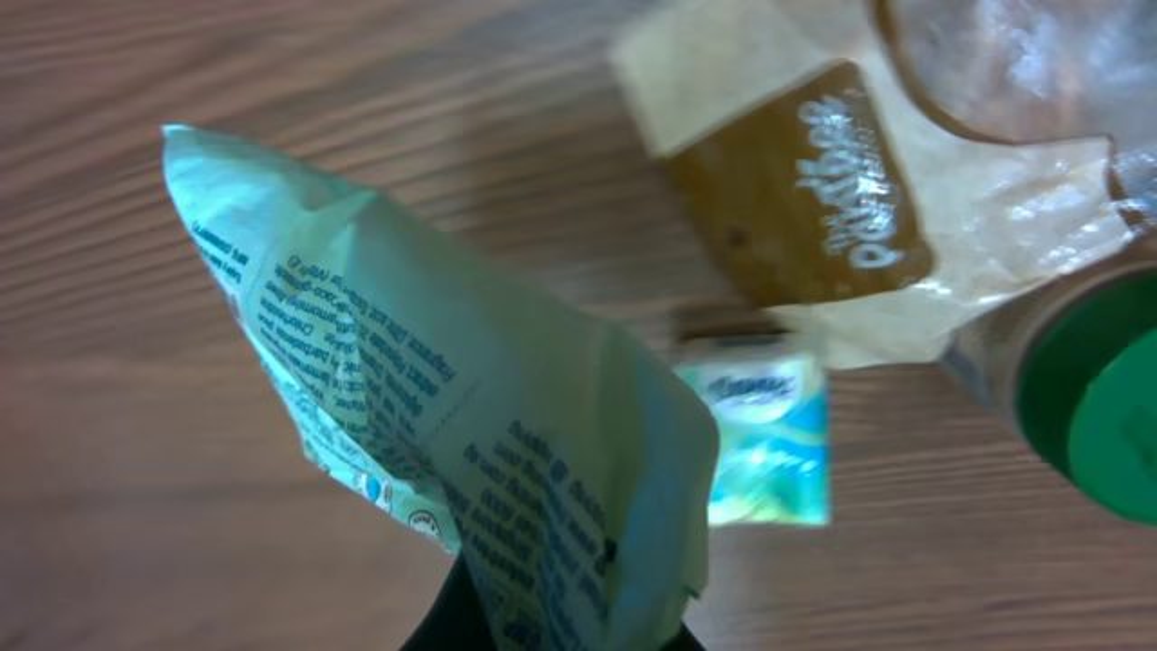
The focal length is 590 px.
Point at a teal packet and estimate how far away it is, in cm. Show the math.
Location: (752, 373)
Opposite edges: (751, 336), (754, 522)
Size in pixels = √((754 − 751)² + (522 − 336)²) = 186 px
Real size ≈ 7.3 cm
Depth = focal length × real size ÷ size in pixels = 590 × 7.3 ÷ 186 = 23.2 cm
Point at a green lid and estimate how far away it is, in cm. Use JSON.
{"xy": [1087, 398], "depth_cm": 14.6}
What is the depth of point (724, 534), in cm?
27.1
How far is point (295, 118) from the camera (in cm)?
22.1
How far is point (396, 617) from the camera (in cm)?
31.1
